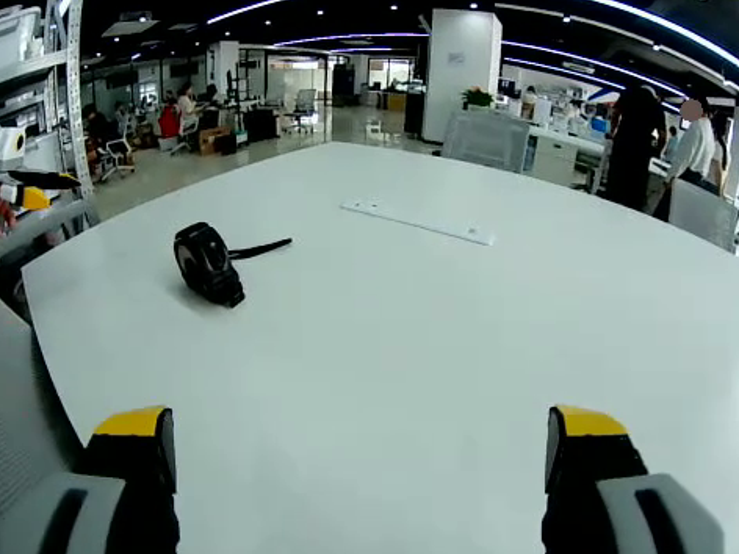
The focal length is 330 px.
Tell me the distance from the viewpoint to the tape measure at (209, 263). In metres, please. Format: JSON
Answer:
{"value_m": 0.35}
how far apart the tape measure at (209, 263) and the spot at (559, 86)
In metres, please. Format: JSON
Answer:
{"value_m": 6.47}
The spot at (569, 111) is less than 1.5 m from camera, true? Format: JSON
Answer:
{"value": false}
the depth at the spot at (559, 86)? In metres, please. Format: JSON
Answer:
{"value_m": 4.50}
